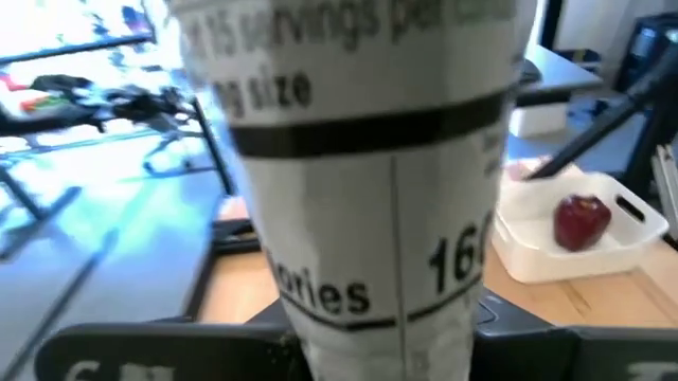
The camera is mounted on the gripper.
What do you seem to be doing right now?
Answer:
I seem to be gripping or handling a container with a nutrition label, right in front of my camera.
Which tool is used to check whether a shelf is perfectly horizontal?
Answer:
A spirit level
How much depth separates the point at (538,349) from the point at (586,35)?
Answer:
The point at (586,35) sits 2.75 m further back.
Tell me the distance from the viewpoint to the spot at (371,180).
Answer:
Close to 0.04 m.
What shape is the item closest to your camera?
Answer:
It looks rounded like a cylinder, with its printed surface curving away at the sides.
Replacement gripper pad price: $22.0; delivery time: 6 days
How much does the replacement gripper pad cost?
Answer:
$22.0
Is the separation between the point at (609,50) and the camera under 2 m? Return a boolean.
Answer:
false
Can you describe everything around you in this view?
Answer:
A white container with black nutrition text fills the middle of my view, with dark gripper parts along the bottom edge. To the right, a red apple sits in a white bin on a wooden surface. The background is a blurry, bright room with a grey floor, dark frames and large windows.
